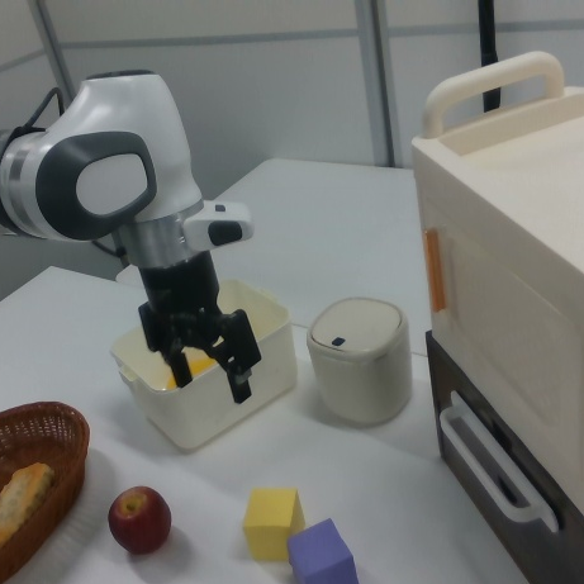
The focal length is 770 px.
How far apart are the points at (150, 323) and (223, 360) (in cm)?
10.8
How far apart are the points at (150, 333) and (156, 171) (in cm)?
21.7
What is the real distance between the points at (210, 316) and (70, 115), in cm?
23.8
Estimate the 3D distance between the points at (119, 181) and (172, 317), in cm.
19.6
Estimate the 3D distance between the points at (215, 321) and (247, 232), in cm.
9.7
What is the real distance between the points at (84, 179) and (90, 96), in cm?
8.5
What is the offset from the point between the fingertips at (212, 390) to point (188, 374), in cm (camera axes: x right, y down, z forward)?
-2.9, -1.5, 3.0
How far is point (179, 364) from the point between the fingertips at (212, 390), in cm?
5.0
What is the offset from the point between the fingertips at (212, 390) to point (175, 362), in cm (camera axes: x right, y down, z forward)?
-4.1, -2.9, 1.4
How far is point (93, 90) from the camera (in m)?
0.670
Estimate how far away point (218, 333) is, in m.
0.795
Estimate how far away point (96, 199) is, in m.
0.643
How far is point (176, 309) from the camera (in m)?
0.761
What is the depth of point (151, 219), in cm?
71.5
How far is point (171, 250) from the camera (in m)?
0.729
